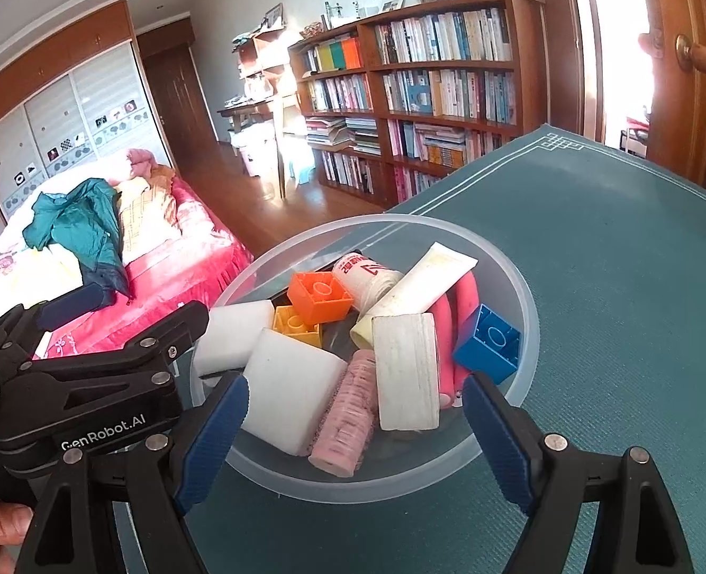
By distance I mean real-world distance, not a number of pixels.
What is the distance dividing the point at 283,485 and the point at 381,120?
1.654 m

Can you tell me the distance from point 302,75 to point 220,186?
1.542m

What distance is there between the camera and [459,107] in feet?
3.696

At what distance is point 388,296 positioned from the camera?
0.197m

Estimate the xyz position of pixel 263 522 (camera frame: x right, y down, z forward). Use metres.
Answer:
(-0.048, 0.125, 0.135)

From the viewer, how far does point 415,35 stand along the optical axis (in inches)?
41.57

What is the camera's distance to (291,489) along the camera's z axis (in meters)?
0.123

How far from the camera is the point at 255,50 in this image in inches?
80.60

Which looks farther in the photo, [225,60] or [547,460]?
[225,60]

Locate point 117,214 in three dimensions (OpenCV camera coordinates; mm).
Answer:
(-976, -301, 1064)

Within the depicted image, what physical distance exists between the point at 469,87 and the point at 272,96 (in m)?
1.611

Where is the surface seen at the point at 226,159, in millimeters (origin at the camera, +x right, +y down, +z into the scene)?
(-1609, -1623, 3676)

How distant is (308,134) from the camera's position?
2.040 meters

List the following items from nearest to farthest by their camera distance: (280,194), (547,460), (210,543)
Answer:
(547,460) → (210,543) → (280,194)

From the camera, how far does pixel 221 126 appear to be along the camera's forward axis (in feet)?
13.555

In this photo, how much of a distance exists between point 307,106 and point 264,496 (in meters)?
2.252

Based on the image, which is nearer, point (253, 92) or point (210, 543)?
point (210, 543)

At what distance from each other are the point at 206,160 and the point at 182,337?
4.589m

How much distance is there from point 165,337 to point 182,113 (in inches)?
219.63

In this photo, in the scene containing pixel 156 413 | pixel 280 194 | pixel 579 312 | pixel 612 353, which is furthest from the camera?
pixel 280 194

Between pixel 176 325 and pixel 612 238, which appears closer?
pixel 176 325

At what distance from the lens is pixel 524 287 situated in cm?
18.0

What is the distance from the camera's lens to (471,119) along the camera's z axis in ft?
3.622
